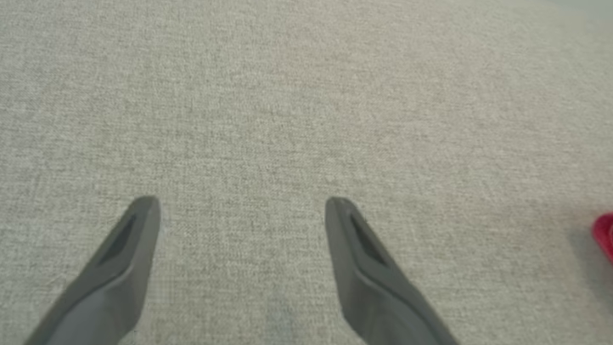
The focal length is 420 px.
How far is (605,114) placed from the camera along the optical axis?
0.890ft

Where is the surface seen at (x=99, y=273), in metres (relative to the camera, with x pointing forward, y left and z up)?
(0.072, 0.038, -0.019)

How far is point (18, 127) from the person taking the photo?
0.448 ft

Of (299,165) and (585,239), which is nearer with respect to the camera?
(299,165)

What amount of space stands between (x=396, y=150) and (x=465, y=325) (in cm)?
7.6

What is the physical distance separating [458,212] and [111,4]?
19.4 centimetres

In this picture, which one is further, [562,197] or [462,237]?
[562,197]

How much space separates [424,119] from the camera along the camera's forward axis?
0.695ft

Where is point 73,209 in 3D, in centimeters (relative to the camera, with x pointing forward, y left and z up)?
(12.3, 7.5, -1.2)

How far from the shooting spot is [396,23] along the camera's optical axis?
0.912 feet

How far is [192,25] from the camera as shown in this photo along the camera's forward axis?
210 millimetres

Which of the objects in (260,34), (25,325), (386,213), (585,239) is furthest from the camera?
(260,34)

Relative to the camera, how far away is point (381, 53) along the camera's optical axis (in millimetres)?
244

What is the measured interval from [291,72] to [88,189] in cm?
11.5

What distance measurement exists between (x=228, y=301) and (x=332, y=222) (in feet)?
0.153

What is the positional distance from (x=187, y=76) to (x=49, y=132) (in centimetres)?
6.5

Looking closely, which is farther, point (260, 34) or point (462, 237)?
point (260, 34)

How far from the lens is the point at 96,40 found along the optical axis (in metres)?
0.181

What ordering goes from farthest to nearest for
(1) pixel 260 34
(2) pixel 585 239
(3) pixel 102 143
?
(1) pixel 260 34
(2) pixel 585 239
(3) pixel 102 143

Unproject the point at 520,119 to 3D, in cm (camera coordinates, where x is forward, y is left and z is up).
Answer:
(23.9, -11.0, 2.8)

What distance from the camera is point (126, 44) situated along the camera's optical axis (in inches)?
7.29

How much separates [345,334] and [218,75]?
123mm

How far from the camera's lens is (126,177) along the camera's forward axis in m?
0.137
